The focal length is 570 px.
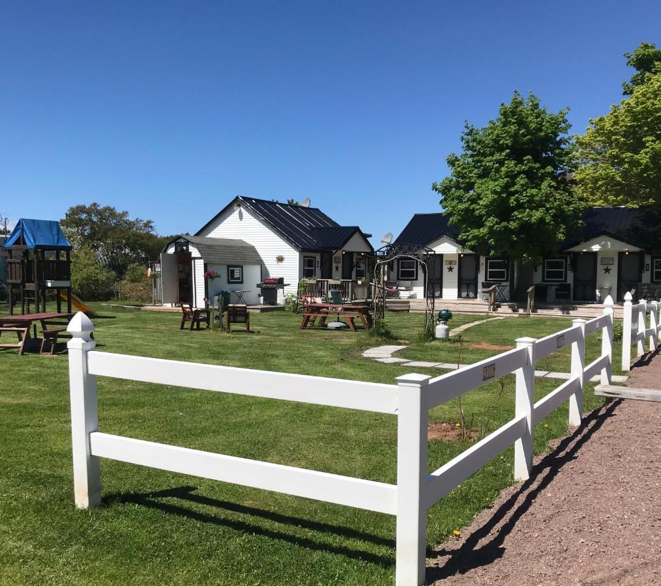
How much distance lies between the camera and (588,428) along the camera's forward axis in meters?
6.16

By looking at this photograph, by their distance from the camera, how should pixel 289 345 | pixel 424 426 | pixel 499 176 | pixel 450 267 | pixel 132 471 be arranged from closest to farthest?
1. pixel 424 426
2. pixel 132 471
3. pixel 289 345
4. pixel 499 176
5. pixel 450 267

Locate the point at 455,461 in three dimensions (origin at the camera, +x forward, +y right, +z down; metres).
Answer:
(3.31, 0.73, 0.98)

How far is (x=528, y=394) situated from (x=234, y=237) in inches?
1076

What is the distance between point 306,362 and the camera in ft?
35.3

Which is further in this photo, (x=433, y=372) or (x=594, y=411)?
(x=433, y=372)

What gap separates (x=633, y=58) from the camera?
98.3 ft

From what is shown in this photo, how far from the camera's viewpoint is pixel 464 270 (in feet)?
100

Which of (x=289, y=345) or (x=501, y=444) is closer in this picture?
(x=501, y=444)

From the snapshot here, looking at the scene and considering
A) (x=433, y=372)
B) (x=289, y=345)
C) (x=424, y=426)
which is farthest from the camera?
(x=289, y=345)

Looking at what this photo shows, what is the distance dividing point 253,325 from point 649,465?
15151 millimetres

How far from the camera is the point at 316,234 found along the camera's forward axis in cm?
3147

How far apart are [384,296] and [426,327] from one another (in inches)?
86.8

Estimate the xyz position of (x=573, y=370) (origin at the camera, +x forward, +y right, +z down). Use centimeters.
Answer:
(630, 269, 86)

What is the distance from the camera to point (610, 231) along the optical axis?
2714 centimetres

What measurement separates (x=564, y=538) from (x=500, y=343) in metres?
11.1

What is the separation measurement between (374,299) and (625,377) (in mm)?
7617

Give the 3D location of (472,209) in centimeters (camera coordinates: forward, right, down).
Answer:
(2597, 649, -382)

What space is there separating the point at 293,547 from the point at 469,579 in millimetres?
1054

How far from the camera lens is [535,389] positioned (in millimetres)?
8125

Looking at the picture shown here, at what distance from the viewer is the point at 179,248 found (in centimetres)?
2756

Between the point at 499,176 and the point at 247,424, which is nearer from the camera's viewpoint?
the point at 247,424

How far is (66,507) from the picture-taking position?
389 cm
